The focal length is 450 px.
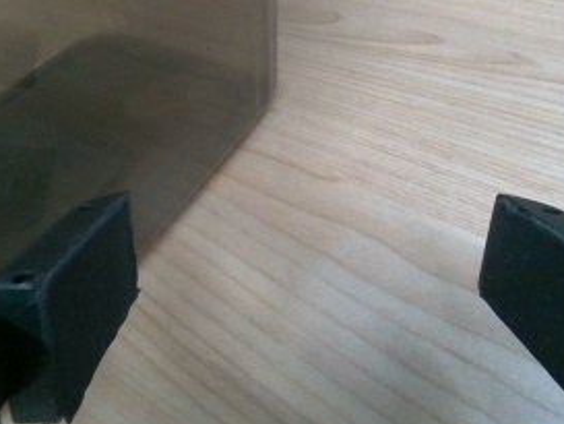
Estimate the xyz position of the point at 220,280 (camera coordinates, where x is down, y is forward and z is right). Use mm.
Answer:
(21, 136, -19)

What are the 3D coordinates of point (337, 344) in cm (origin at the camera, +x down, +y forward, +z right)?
(3.5, 12.2, 1.5)

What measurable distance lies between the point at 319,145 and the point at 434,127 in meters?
0.04

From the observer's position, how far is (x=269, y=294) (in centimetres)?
13.2

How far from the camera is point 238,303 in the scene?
0.13 m

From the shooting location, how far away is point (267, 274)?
0.448 ft

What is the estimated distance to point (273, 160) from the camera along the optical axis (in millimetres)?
165

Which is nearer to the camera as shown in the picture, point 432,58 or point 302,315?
point 302,315

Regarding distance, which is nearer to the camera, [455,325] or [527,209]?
[527,209]

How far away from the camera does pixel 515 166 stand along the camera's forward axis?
0.15 m

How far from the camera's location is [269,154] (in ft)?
0.55

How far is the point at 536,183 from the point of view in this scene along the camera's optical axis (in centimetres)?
14.9

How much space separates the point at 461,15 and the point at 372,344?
16.6cm

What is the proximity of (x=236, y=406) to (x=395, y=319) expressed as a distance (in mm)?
48

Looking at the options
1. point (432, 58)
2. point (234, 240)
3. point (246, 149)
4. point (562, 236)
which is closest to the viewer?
point (562, 236)

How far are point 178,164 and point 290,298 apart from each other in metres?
0.06

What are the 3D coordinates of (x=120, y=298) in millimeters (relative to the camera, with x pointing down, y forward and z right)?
(18, 90, -33)

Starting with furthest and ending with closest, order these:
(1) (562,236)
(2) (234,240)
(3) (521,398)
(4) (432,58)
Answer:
1. (4) (432,58)
2. (2) (234,240)
3. (3) (521,398)
4. (1) (562,236)

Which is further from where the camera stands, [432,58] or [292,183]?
[432,58]

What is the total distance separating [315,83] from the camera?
0.621ft

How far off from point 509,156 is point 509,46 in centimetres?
6.6

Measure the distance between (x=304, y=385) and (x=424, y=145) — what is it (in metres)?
0.09

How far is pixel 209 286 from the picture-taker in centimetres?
13.5
